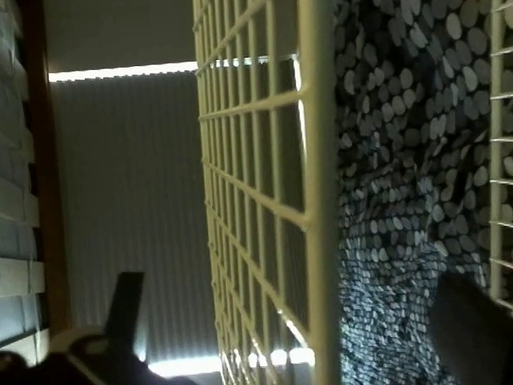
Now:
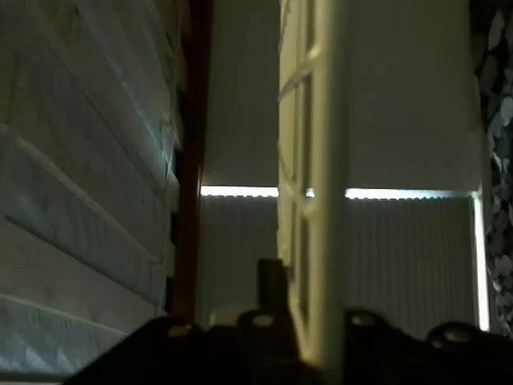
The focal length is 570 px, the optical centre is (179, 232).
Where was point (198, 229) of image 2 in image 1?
[52, 115]
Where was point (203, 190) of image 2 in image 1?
[50, 77]
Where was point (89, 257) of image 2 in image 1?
out of view
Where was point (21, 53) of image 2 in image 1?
out of view
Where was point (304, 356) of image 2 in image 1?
on the gripper
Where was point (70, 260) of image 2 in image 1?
out of view
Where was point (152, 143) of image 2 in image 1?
out of view
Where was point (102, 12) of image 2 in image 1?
out of view
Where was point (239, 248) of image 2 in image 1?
[94, 129]
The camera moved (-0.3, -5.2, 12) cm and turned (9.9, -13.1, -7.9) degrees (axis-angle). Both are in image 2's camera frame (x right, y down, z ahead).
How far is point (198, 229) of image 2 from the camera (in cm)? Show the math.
Same point in image 1: (52, 115)
Lens distortion: small
Without the rotation = (52, 115) rotated by (-9.9, 13.1, 7.9) degrees = (195, 210)
Parallax in y = 210 - 229 = -19 px
Pixels from centre = 210 - 232 = -22 px
Depth = (focal length × move down - pixels from centre × move ahead) / parallax = (570 × (-5.2) - (-22) × 12) / (-19) = (-2964 - (-264)) / (-19) = -2700 / (-19) = 142.1 cm
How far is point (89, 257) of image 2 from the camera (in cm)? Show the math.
Same point in image 1: out of view, so can't triangulate
Estimated depth ≈ 79.9 cm
